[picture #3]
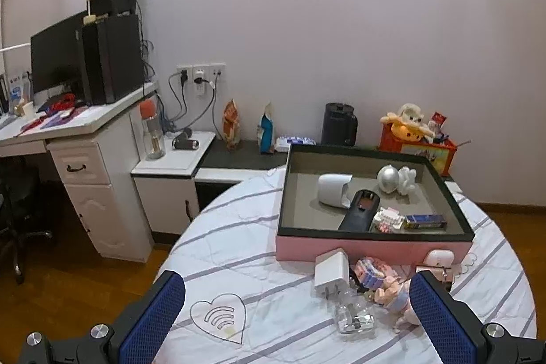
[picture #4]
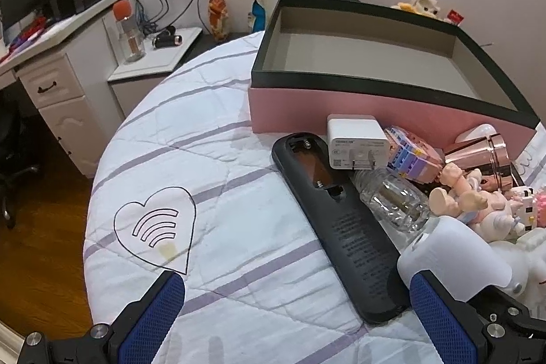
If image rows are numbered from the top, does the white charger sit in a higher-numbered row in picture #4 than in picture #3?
no
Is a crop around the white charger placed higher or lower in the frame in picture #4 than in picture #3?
higher
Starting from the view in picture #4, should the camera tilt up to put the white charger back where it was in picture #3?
yes
